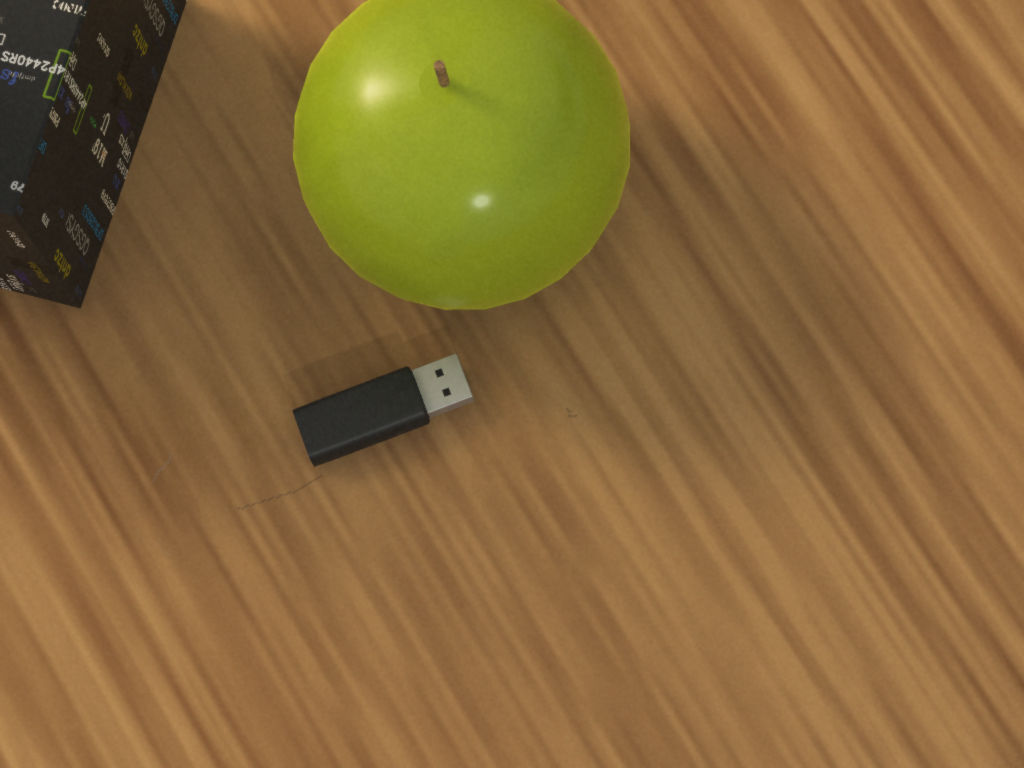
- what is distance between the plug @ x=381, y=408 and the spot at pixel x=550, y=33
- 10.3 centimetres
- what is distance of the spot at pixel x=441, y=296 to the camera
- 73.0 centimetres
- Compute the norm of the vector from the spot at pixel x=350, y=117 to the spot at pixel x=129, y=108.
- 8.7 centimetres
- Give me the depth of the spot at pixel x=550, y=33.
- 71.9 centimetres
